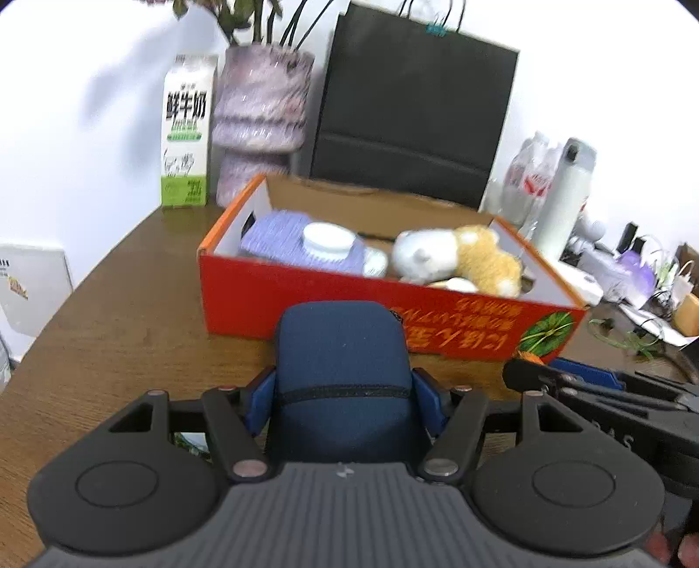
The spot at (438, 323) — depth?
0.234 meters

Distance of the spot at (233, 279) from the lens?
0.207 meters

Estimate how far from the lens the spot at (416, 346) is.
0.248 meters

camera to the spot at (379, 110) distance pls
0.385 meters

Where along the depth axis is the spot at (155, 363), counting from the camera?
0.202 meters

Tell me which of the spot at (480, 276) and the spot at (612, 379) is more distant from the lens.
The spot at (480, 276)

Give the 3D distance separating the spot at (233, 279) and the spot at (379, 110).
0.316 meters

